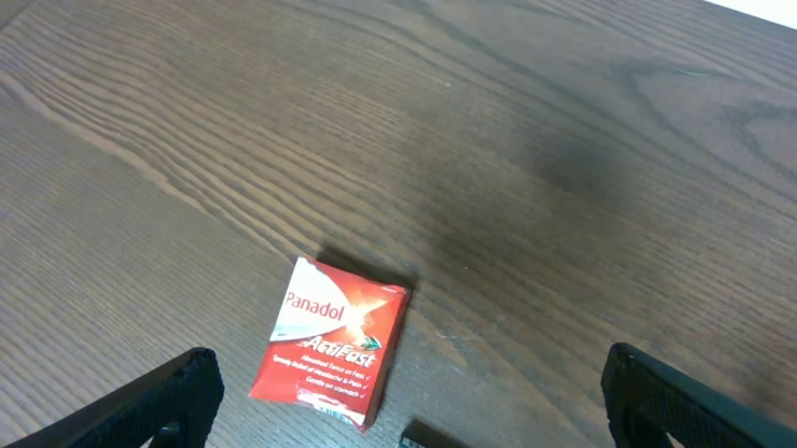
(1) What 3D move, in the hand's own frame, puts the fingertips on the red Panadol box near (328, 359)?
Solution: 4.1cm left, 9.6cm down, 10.0cm forward.
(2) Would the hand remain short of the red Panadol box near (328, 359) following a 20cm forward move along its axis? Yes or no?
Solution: No.
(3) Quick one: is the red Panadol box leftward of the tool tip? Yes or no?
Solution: Yes.
